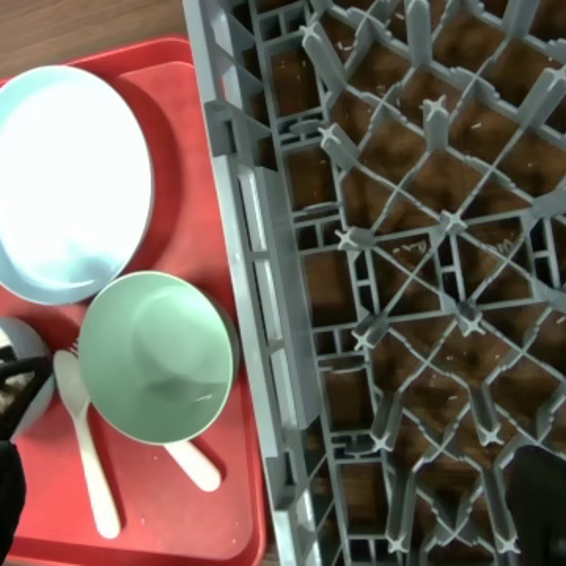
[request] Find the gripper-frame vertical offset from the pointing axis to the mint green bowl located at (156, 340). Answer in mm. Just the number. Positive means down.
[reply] 133
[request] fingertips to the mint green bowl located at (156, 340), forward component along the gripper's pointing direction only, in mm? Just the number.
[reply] 267
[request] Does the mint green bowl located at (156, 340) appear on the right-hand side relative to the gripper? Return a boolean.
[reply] False
